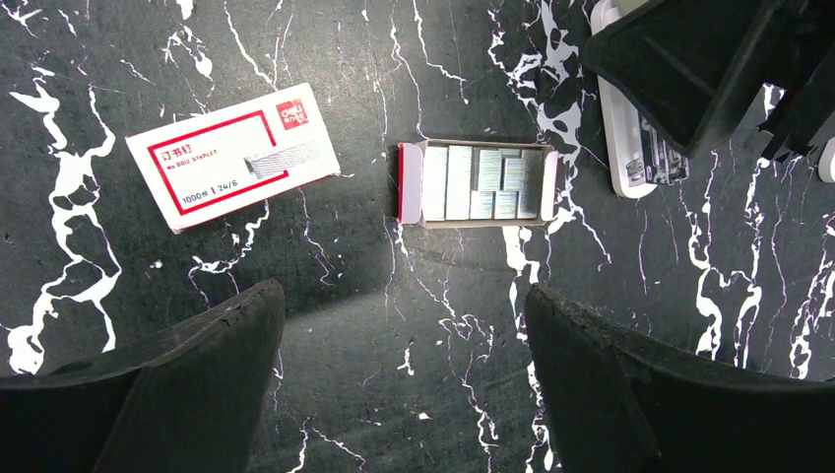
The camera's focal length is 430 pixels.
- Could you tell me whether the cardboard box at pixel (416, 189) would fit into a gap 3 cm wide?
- No.
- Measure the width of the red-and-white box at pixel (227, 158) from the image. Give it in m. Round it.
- Roughly 0.04 m.
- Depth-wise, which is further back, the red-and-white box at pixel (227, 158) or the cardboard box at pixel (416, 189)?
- The cardboard box.
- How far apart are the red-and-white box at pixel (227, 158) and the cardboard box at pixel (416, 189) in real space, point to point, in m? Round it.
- Roughly 0.08 m.
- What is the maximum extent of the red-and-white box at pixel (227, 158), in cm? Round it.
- Roughly 7 cm.
